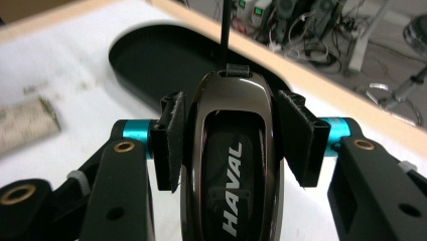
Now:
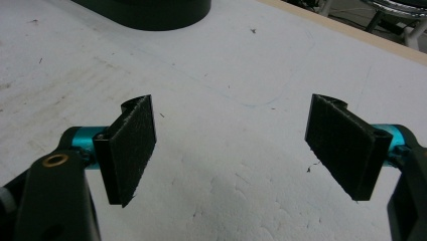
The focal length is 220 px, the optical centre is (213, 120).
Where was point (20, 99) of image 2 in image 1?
out of view
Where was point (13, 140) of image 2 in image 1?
out of view
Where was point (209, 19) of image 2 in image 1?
hidden
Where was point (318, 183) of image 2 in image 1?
out of view
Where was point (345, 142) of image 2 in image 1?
on the gripper
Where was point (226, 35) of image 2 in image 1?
hidden
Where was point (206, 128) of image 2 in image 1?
out of view
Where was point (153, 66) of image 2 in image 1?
hidden
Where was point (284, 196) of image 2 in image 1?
out of view
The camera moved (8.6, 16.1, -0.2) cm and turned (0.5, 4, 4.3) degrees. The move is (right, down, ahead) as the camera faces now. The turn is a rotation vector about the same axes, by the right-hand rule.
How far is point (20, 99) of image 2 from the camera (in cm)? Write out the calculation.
Same point in image 1: out of view, so can't triangulate
Depth by eye ≈ 19.4 cm
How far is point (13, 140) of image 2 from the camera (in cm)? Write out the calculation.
Same point in image 1: out of view, so can't triangulate
Depth by eye ≈ 17.0 cm
